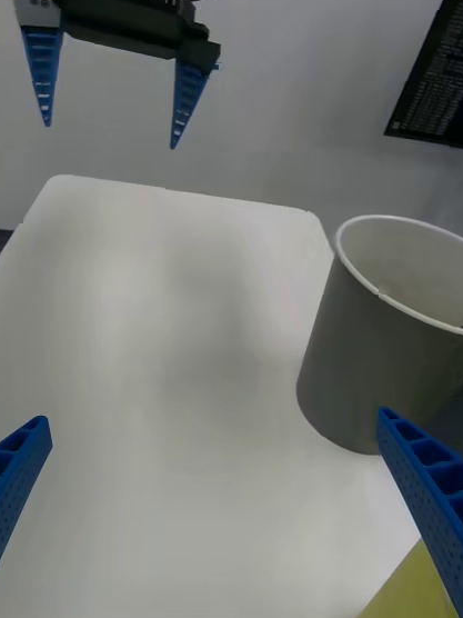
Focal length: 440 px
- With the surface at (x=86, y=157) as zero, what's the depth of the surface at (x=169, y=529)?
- Approximately -1.31 meters.
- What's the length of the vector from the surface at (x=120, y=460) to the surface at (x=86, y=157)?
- Looks like 1.56 meters.
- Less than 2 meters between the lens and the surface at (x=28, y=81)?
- yes
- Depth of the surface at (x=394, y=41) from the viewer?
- I'd say 1.57 meters.
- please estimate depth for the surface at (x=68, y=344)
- About 0.57 meters from the camera.
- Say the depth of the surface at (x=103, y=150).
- Estimated at 1.72 meters.
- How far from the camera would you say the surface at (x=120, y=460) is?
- Its depth is about 0.47 meters.
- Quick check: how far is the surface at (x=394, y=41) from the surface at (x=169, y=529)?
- Close to 1.77 meters.
